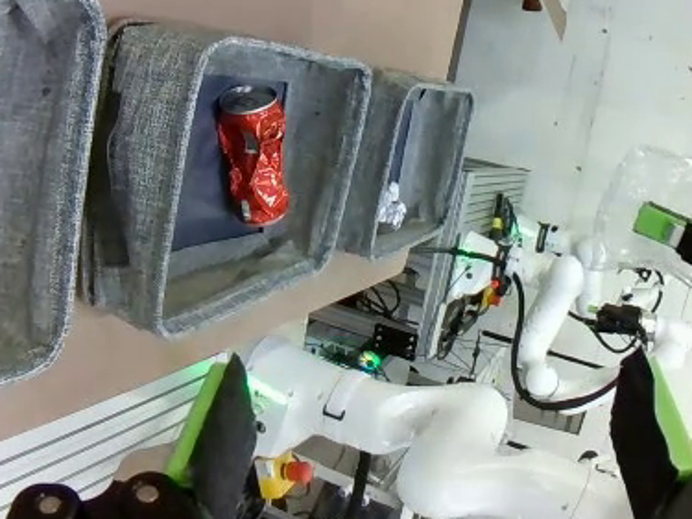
In the real world, how long is the red can, in mm? Approx. 128 millimeters
How wide do my fingers need to spread to hold the red can, in mm? Approx. 52 millimeters
Checking: how far is the red can from my camera right now, in mm? Approx. 554 millimeters
